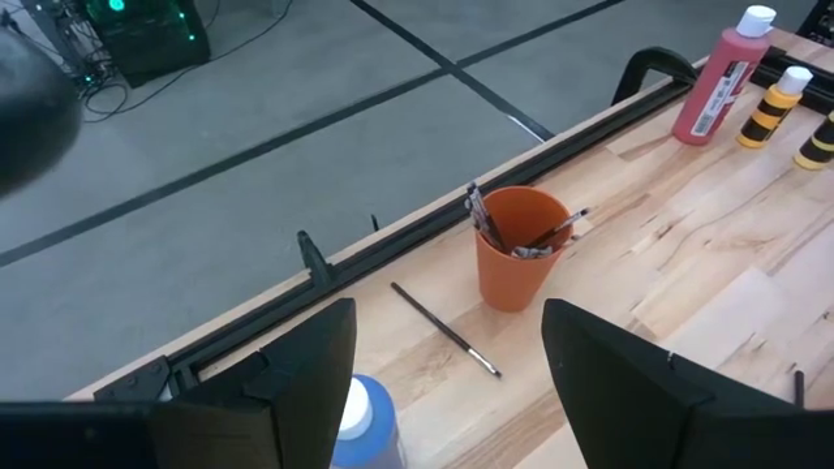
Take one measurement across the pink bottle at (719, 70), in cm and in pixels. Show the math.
Real size: about 4.8 cm
Opposite edges: (706, 62), (743, 85)
Apparent size = sqrt((743 - 706)^2 + (85 - 62)^2) = 44 px
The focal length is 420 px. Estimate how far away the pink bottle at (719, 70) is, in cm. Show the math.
Distance = focal length * real size / apparent size = 420 * 4.8 / 44 = 45.8 cm
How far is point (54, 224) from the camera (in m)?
1.695
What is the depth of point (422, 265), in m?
0.458
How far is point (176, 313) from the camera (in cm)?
142.0
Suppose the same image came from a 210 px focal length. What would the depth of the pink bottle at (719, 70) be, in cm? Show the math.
Distance = focal length * real size / apparent size = 210 * 4.8 / 44 = 22.9 cm
